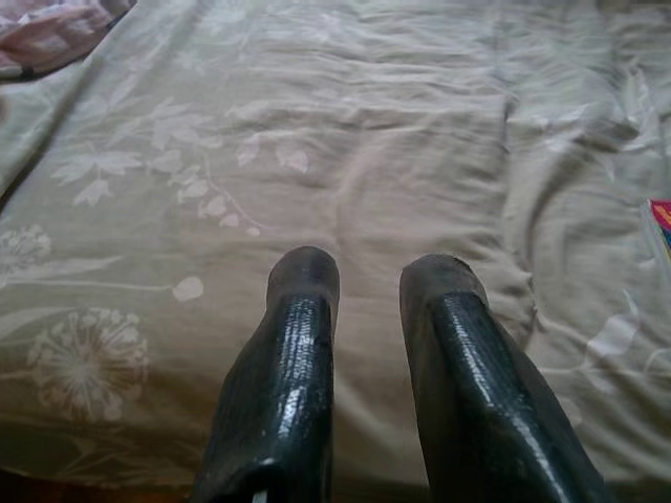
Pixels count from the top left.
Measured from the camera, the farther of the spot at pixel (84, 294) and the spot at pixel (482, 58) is the spot at pixel (482, 58).
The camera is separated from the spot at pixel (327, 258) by 96 mm.
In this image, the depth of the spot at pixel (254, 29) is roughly 495 mm.
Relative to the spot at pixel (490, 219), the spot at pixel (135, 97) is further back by 88 mm.
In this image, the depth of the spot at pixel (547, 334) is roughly 293 mm.
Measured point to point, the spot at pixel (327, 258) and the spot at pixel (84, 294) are 287 mm apart.
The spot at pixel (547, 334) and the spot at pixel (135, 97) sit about 434 mm from each other.
